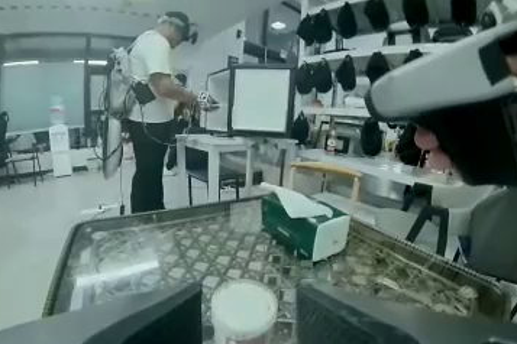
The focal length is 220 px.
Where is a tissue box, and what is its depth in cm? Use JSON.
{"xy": [306, 224], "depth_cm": 35.2}
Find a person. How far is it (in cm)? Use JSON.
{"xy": [151, 126], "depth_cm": 126.1}
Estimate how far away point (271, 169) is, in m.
3.21
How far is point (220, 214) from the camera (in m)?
0.54
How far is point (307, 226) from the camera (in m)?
0.35
